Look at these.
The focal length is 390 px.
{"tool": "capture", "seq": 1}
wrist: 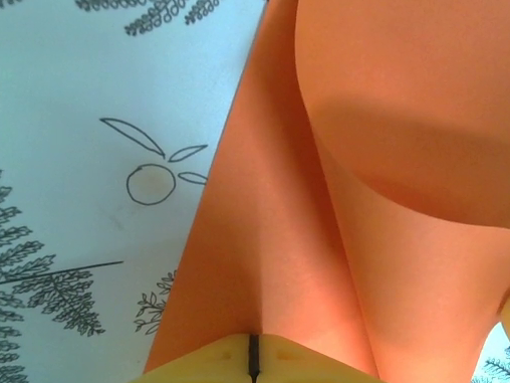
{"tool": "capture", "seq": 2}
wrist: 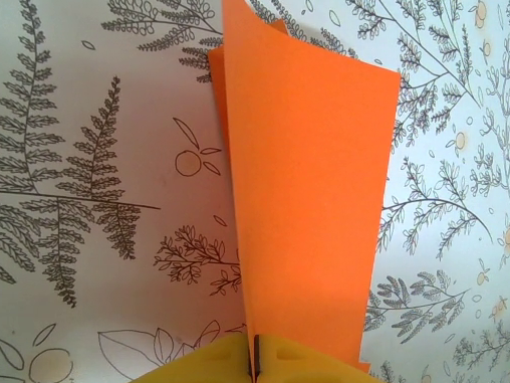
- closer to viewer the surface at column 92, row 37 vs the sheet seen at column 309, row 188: the surface at column 92, row 37
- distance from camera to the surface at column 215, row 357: 3.0 inches
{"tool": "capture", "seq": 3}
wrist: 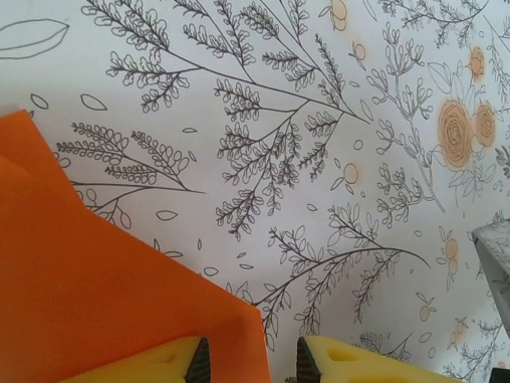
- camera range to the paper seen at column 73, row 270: 3.0 inches
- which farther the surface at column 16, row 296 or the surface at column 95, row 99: the surface at column 95, row 99
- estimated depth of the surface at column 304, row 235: 5.9 inches
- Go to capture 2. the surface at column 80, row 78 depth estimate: 3.9 inches
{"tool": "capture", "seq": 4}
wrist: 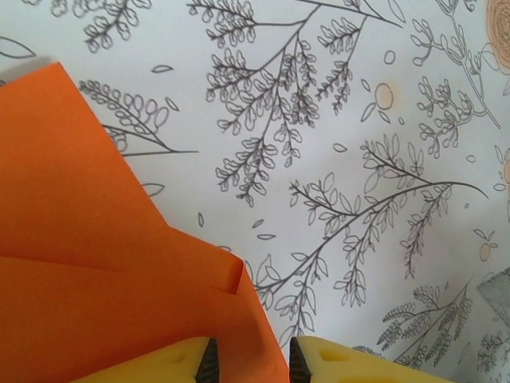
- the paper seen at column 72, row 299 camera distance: 3.0 inches
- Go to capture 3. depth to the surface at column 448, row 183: 8.7 inches
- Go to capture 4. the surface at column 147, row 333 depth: 3.3 inches
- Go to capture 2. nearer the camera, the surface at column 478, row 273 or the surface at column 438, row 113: the surface at column 438, row 113
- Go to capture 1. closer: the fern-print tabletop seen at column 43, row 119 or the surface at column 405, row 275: the fern-print tabletop seen at column 43, row 119
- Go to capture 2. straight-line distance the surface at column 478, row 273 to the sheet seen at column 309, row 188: 6.3 inches
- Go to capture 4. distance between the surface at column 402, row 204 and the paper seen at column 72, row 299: 4.3 inches
